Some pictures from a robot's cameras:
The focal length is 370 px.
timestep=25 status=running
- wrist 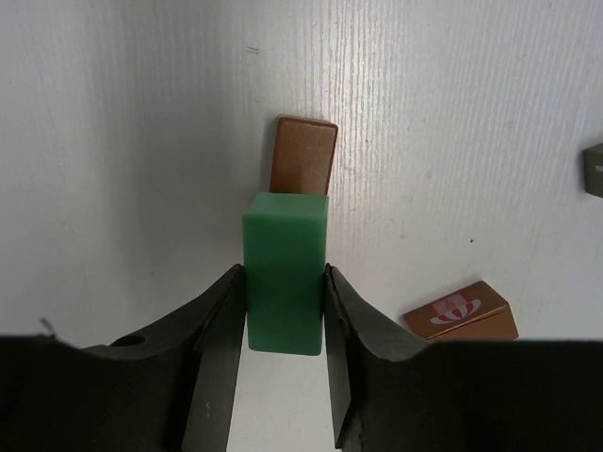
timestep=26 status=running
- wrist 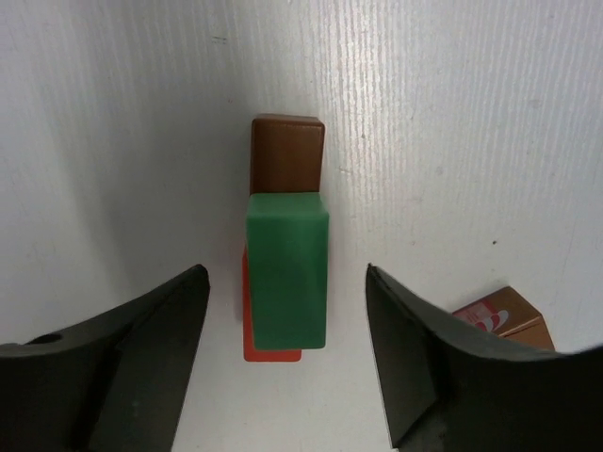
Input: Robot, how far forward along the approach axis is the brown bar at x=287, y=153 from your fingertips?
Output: 1.5 inches
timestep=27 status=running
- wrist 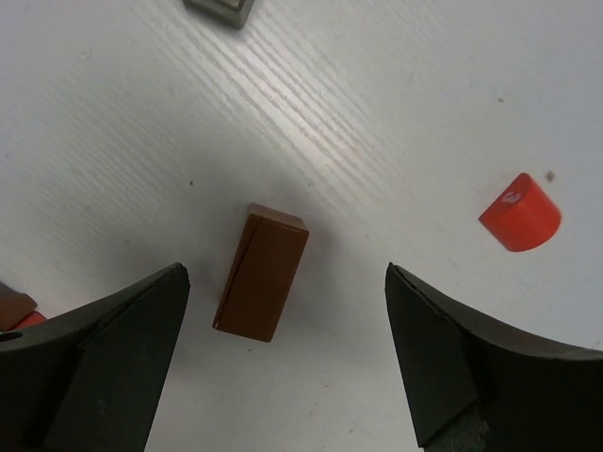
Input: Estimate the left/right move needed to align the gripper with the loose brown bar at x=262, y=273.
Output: left by 0.5 inches
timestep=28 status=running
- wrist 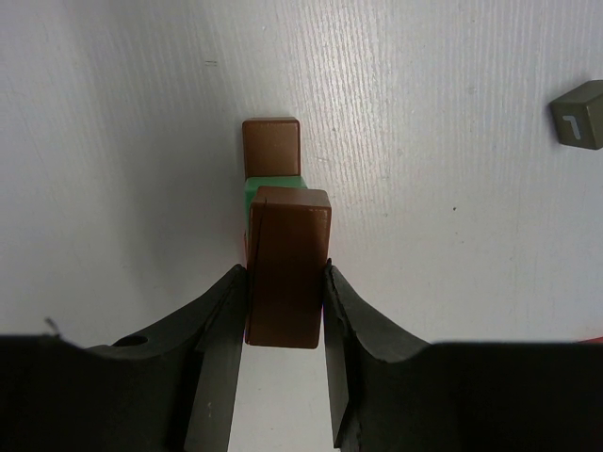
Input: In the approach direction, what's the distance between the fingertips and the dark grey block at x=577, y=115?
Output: 4.0 inches
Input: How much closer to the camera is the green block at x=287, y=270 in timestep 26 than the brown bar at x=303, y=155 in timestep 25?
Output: 1.8 inches
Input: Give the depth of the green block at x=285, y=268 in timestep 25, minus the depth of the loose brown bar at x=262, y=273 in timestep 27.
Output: -1.4 inches
